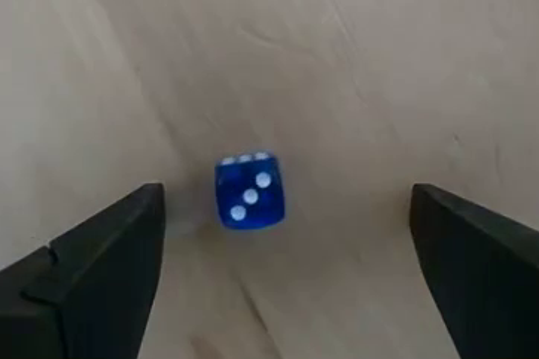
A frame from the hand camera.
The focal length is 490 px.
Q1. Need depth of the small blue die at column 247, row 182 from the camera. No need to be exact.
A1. 4 in.

